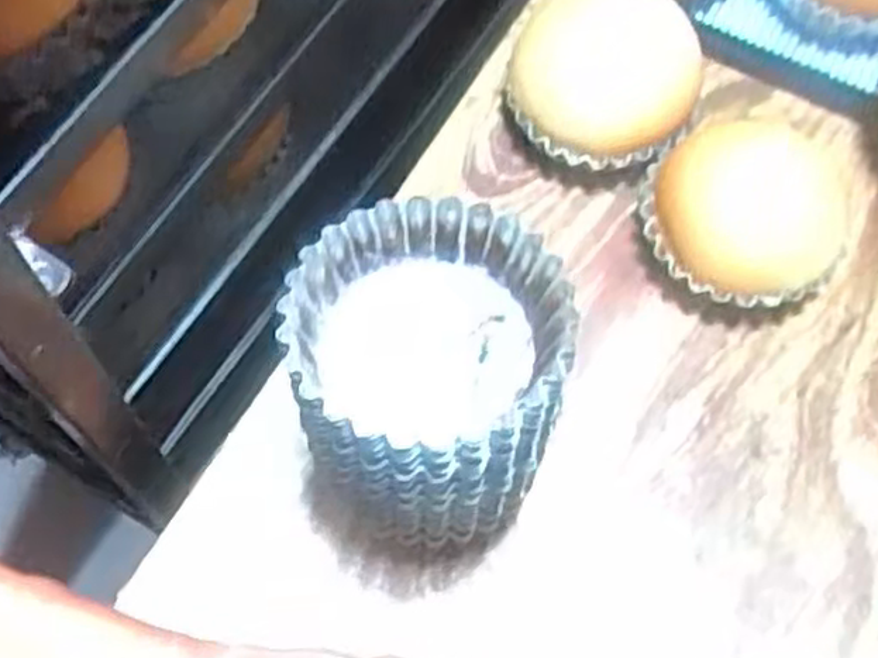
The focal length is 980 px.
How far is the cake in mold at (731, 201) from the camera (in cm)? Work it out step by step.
Edge pixels: (638, 213), (850, 213)
Physical size ≈ 10.6 cm
Size in the image = 850 - 638 = 212 px
Depth = focal length · physical size / size in the image = 980 · 10.6 / 212 = 49.0 cm
